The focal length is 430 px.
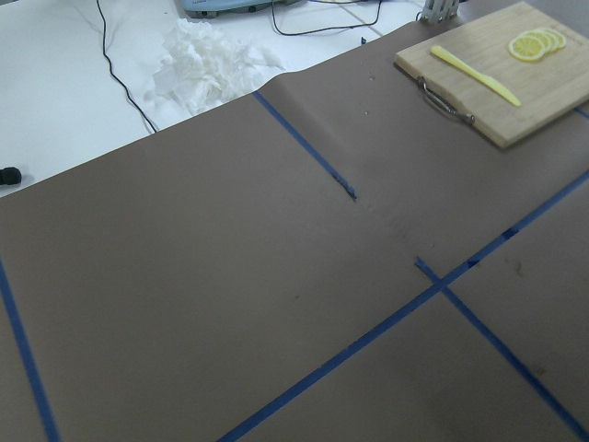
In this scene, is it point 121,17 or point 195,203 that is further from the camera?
point 121,17

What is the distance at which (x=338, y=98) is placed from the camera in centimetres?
66.3

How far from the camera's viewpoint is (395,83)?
27.14 inches

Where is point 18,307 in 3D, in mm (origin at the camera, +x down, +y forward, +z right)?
(89, 452, -293)

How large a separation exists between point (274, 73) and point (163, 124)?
0.23 m

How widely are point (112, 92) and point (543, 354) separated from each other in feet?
2.62

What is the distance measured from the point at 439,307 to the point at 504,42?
0.52 m

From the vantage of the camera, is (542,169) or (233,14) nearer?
(542,169)

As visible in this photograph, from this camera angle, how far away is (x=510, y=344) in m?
0.45

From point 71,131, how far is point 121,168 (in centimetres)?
25.4

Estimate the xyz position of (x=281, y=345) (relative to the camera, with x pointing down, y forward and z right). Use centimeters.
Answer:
(12.6, 44.0, -1.4)

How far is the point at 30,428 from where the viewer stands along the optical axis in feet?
1.26

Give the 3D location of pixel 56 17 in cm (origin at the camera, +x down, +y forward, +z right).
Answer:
(-45.9, 94.5, -53.0)

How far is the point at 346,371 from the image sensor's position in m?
0.43

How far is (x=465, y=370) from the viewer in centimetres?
43.1

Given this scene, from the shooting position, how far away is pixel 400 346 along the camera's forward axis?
0.44 meters

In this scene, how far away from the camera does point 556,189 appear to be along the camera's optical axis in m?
0.57

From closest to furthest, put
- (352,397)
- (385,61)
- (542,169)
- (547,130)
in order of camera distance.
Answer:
(352,397) < (542,169) < (547,130) < (385,61)

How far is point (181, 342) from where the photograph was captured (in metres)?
0.44

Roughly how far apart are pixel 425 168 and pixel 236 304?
0.32m

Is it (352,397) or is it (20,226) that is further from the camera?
(20,226)

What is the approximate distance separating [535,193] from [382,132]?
22.1cm

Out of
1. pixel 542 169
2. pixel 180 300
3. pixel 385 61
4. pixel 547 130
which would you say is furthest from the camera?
pixel 385 61
